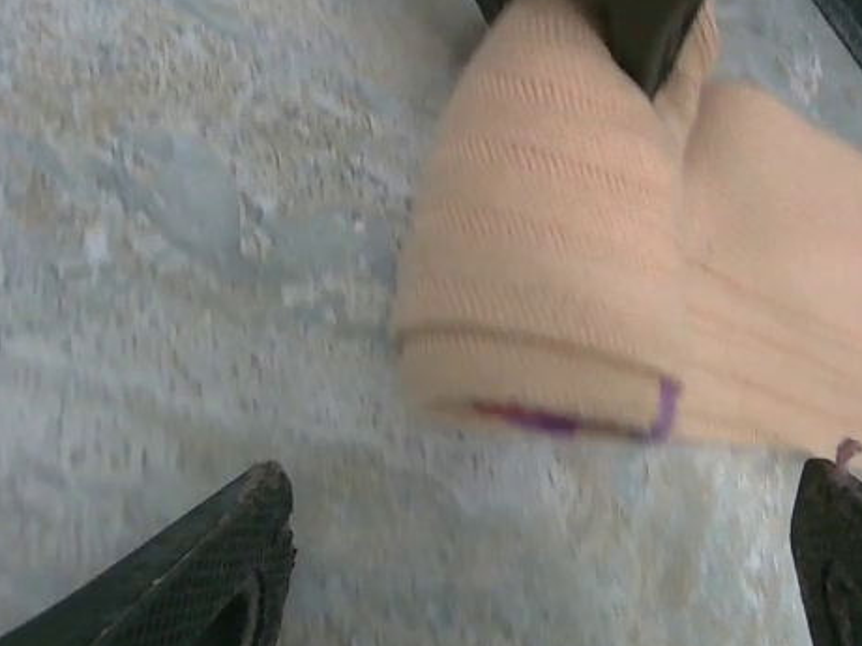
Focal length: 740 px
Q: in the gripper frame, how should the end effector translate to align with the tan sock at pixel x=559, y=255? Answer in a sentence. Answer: You point straight at the tan sock at pixel x=559, y=255 after moving 0.2 cm to the right and 2.7 cm up.
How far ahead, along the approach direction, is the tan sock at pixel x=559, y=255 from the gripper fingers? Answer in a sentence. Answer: The approach depth from the fingertips to the tan sock at pixel x=559, y=255 is about 1.8 cm.
